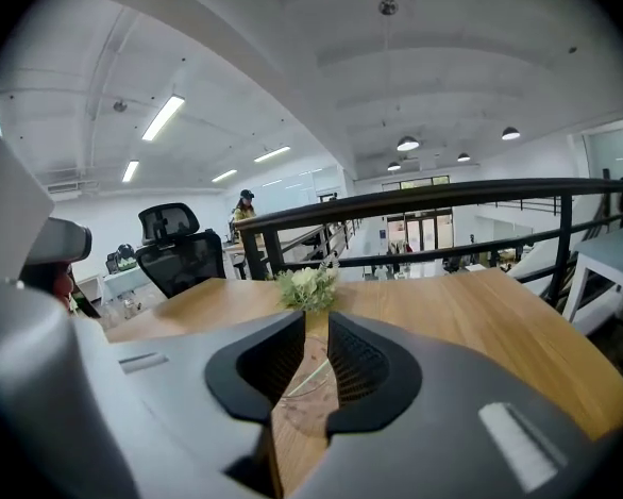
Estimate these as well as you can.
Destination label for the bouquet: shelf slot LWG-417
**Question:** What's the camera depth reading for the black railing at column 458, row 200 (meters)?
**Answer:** ~0.40 metres

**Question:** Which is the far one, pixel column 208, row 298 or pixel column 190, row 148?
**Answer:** Pixel column 190, row 148

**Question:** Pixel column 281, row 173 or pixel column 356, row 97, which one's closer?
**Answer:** Pixel column 356, row 97

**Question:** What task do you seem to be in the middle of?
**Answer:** Handling a flower arrangement on a table.

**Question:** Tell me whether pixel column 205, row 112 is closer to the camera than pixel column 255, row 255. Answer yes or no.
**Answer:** No

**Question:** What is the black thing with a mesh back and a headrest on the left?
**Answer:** An office chair.

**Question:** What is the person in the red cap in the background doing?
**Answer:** The cap is dark, not red.

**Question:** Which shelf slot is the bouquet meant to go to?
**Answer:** The bouquet should go to shelf slot LWG-417.

